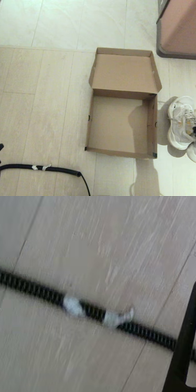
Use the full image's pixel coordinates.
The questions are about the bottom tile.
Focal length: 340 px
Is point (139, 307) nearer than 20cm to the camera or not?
No.
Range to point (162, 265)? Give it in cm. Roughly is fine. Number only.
48
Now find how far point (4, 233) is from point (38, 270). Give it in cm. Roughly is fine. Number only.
6
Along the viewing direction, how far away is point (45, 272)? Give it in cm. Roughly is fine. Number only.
50
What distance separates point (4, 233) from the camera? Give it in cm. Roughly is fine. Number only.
49
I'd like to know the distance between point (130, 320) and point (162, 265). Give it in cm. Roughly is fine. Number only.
9
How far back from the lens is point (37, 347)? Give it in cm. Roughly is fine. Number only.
53
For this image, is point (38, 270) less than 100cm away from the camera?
Yes.
